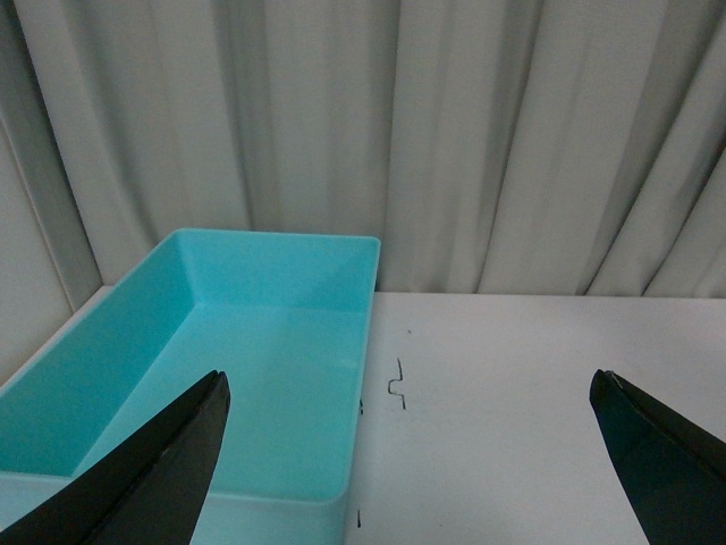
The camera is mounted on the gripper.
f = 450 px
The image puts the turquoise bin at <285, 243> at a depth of 50.7 centimetres.
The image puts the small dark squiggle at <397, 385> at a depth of 45.1 centimetres.
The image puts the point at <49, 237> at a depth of 50.7 centimetres.
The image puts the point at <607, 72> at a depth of 42.7 centimetres.
